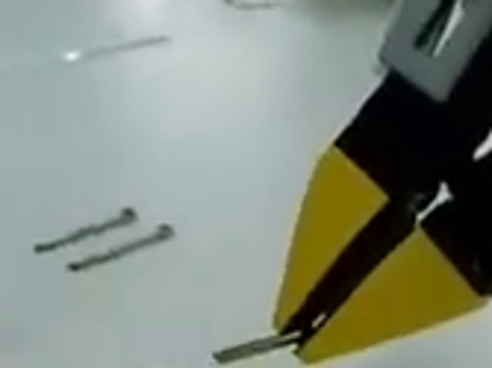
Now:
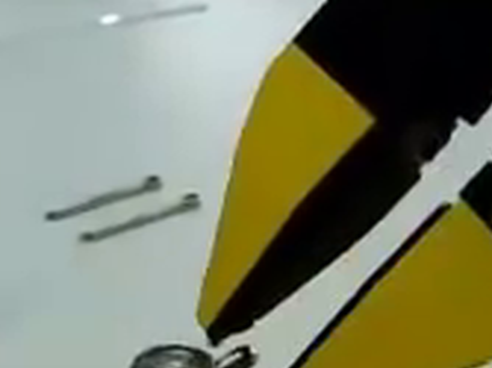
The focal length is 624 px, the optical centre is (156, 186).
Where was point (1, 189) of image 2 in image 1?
out of view
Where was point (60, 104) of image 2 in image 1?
[38, 140]
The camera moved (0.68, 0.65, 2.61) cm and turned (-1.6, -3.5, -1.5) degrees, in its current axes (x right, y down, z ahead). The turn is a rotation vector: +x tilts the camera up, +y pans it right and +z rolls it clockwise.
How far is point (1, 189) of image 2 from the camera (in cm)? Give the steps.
In image 1: out of view, so can't triangulate
Depth ≈ 26.0 cm
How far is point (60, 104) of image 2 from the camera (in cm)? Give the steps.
In image 1: (38, 140)
Lens distortion: small
Without the rotation = (38, 140) rotated by (1.6, 3.5, 1.5) degrees = (78, 120)
Parallax in x = 78 - 60 = 18 px
Pixels from centre = 78 - 156 = -78 px
Depth = (focal length · move right - pixels from centre · move ahead) / parallax = (624 · 0.68 - (-78) · 2.61) / 18 = (424.32 - (-203.58)) / 18 = 627.9 / 18 = 34.9 cm
